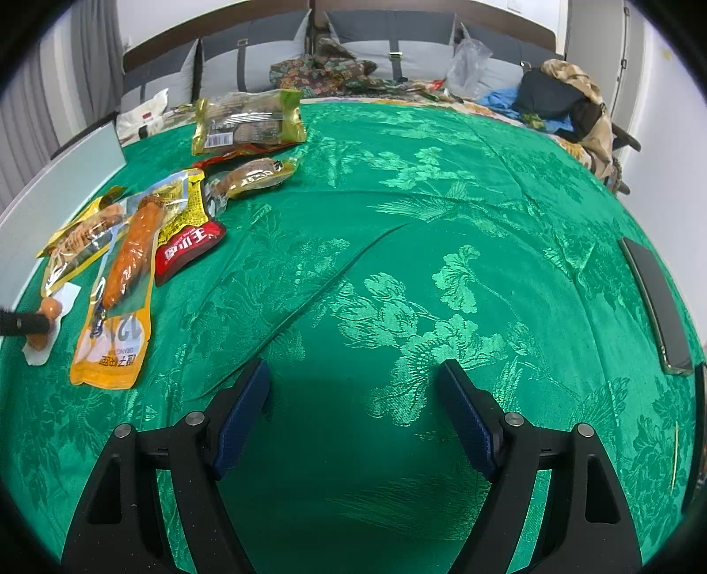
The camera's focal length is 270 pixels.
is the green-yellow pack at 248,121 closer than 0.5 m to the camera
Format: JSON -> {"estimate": true}
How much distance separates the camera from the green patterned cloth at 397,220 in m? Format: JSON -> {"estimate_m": 0.189}
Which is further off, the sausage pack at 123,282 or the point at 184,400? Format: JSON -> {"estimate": "sausage pack at 123,282"}
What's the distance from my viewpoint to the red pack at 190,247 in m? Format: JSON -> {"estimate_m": 0.168}
